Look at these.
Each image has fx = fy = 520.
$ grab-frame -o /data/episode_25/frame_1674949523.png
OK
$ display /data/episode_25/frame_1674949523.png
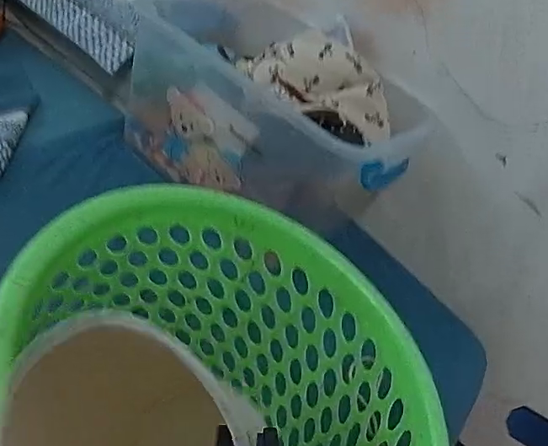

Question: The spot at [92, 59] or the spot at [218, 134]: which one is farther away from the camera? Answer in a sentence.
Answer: The spot at [92, 59] is the more distant one.

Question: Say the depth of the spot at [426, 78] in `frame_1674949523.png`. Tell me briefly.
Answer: 0.808 meters.

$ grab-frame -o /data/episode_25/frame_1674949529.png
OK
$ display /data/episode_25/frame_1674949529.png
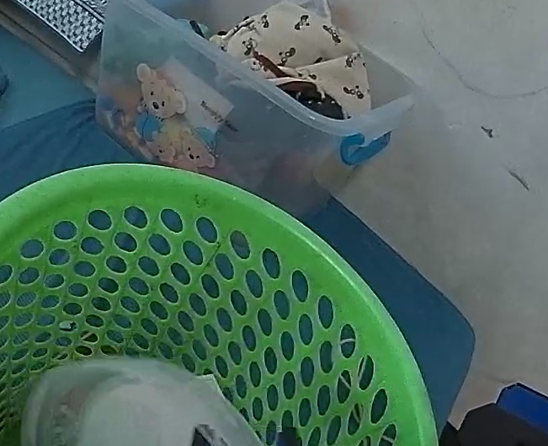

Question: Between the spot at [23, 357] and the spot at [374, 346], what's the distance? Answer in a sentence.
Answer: It comes to 0.224 meters.

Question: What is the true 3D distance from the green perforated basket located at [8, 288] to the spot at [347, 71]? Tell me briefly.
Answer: Roughly 0.572 meters.

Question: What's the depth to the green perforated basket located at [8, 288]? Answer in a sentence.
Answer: The depth is 0.229 meters.

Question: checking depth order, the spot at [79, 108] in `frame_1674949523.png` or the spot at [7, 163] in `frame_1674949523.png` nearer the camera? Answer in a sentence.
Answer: The spot at [7, 163] in `frame_1674949523.png` is nearer the lens.

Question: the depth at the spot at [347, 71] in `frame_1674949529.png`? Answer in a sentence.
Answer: I'd say 0.694 meters.

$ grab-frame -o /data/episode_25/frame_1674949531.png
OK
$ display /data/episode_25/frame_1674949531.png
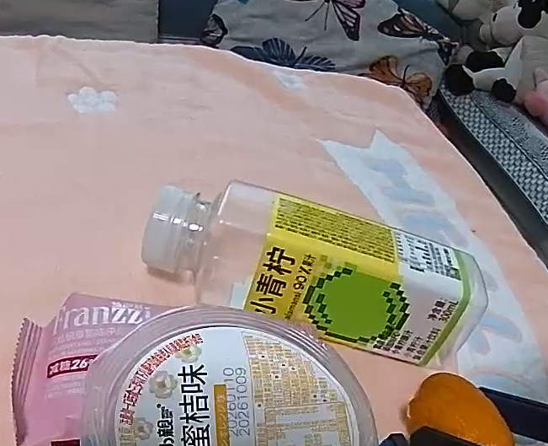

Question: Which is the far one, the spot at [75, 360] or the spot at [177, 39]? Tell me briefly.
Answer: Probably the spot at [177, 39].

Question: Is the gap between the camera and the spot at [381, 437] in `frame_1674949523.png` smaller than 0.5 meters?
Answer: yep

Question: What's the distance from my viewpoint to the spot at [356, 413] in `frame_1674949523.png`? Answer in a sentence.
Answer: It's roughly 0.345 meters from the lens.

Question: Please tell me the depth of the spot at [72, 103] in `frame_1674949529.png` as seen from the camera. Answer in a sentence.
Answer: It's 0.829 meters away.

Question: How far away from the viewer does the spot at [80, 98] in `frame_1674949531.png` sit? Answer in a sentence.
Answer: I'd estimate 0.379 meters.

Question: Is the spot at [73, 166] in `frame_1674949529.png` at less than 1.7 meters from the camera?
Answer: yep

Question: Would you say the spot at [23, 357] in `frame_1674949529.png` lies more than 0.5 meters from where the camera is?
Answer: nope

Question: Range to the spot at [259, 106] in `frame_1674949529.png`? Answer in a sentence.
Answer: It's 0.609 meters away.

